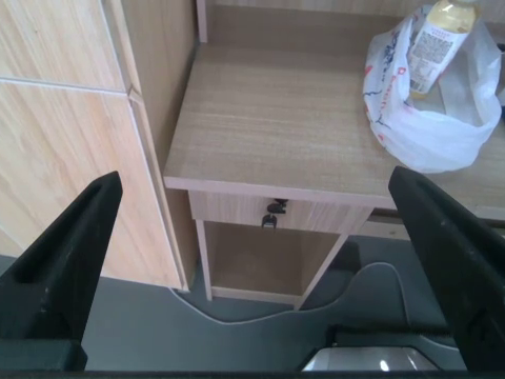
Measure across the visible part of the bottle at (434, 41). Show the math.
True size ~ 6.4 cm
Endpoints: (419, 32), (454, 55)
Size in the image = sqrt((454 - 419)**2 + (55 - 32)**2) = 42 px
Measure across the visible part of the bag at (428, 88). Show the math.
True size ~ 20.1 cm
Endpoints: (363, 90), (495, 87)
Size in the image = sqrt((495 - 363)**2 + (90 - 87)**2) = 132 px
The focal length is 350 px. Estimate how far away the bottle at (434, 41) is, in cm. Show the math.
Depth = focal length * true size / size in the image = 350 * 6.4 / 42 = 53.3 cm
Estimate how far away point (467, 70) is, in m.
0.61
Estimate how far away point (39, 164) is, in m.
0.61
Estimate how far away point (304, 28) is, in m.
0.72
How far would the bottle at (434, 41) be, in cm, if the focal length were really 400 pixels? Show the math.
Depth = focal length * true size / size in the image = 400 * 6.4 / 42 = 61.0 cm
